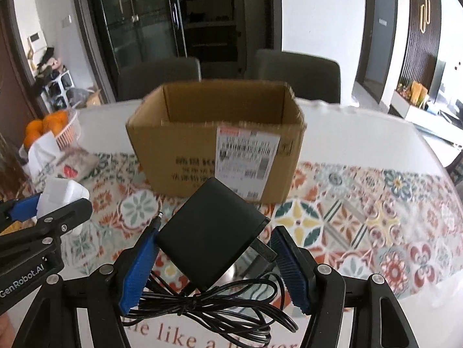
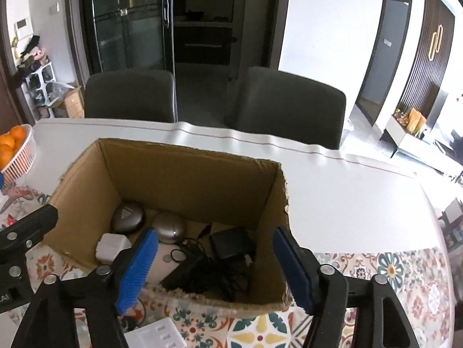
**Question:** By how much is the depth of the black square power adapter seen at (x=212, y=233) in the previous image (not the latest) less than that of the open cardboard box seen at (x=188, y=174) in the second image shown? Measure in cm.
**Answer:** 14.3 centimetres

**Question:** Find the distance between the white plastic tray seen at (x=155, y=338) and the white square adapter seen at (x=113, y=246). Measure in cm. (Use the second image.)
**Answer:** about 14.0 centimetres

